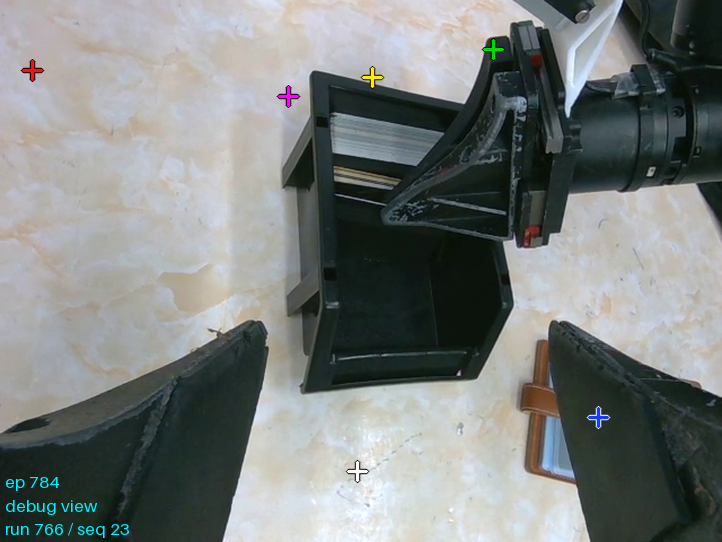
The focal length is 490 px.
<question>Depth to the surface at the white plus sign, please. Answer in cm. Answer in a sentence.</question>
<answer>I'd say 30.6cm.</answer>
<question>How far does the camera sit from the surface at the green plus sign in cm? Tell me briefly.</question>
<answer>Roughly 22.4cm.</answer>
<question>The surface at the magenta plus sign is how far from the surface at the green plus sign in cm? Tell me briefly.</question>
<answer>About 18.6cm, straight-line.</answer>
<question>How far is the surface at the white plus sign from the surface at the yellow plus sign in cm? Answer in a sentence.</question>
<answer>That's roughly 30.2cm.</answer>
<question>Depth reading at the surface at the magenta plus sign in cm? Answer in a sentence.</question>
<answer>The depth is 36.8cm.</answer>
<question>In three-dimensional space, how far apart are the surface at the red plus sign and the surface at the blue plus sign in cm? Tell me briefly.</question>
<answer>35.4cm</answer>
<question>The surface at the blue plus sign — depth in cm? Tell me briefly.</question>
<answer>About 10.5cm from the camera.</answer>
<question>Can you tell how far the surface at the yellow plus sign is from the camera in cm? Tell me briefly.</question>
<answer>40.4cm.</answer>
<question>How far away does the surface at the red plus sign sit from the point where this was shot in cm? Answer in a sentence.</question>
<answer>The camera is 30.6cm from the surface at the red plus sign.</answer>
